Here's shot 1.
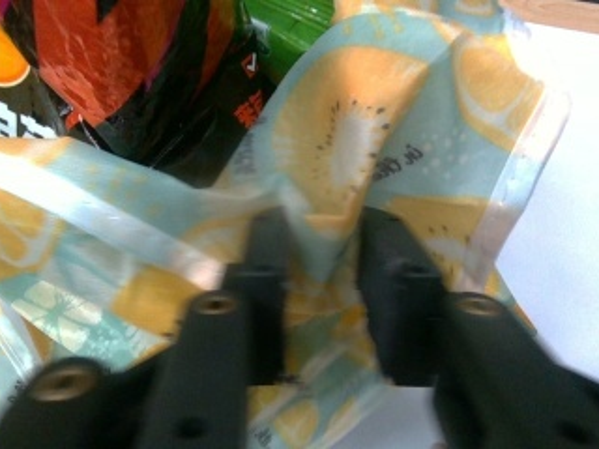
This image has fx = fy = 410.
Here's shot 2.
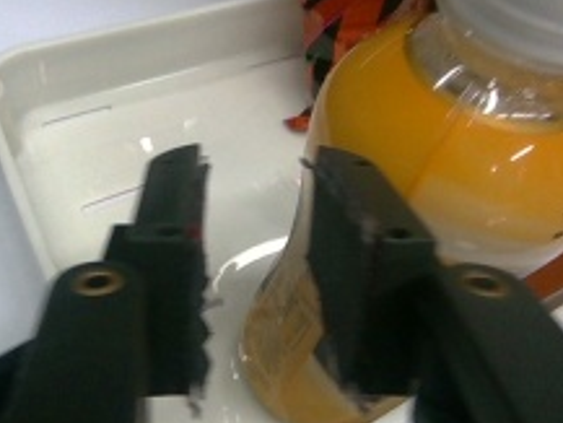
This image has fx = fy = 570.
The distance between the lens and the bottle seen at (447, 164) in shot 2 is 106mm.
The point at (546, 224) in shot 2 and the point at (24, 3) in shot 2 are 314mm apart.
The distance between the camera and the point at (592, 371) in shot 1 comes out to 192mm.
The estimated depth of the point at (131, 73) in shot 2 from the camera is 276mm.
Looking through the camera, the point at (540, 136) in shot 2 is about 105mm away.
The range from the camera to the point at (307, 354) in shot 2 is 160mm.
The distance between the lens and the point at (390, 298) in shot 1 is 80mm.
